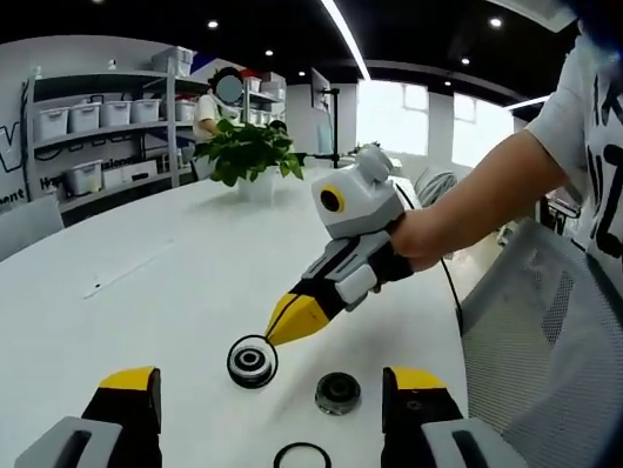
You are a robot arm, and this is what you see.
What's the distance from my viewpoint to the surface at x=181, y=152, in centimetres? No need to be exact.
249cm
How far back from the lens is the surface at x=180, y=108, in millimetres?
2198mm
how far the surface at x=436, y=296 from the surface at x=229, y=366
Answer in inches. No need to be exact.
13in
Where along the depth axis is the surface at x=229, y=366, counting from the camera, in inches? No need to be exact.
8in
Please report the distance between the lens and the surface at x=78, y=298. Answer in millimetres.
281mm
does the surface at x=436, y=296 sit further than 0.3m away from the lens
Yes
